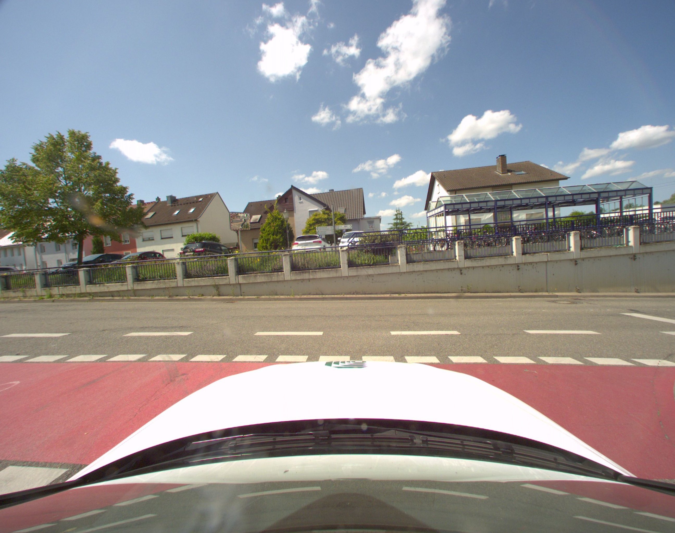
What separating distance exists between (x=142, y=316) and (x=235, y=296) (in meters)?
3.84

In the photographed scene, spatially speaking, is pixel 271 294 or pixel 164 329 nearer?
pixel 164 329

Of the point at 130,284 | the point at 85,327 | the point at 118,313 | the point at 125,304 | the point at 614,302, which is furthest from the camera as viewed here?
the point at 130,284

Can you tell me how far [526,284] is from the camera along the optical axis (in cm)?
1122

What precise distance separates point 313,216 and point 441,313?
20.9 meters

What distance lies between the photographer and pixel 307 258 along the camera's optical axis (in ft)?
39.6

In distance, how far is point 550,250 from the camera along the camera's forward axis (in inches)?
442

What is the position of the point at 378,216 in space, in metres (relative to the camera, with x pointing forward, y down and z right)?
(32.00, -6.10, 4.62)

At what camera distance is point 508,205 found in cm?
1637

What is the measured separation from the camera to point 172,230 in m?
36.5

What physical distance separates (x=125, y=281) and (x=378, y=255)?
12.1 meters

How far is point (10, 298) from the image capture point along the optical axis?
42.6ft

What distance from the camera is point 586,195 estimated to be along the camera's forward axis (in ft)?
44.5

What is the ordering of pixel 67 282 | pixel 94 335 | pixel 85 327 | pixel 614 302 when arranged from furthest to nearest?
pixel 67 282 > pixel 614 302 > pixel 85 327 > pixel 94 335

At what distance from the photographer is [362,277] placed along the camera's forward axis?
11295 millimetres

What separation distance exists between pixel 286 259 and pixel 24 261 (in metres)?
64.1

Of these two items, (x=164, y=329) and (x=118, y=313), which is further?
(x=118, y=313)

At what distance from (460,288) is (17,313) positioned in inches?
676

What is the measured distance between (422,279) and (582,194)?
10.5m

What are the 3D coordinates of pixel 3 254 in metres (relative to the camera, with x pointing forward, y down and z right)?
(46.51, -1.89, -62.32)

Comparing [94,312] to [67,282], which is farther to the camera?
[67,282]

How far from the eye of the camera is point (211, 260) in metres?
11.6

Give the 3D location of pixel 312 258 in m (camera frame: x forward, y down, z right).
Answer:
(12.08, -0.33, -1.41)
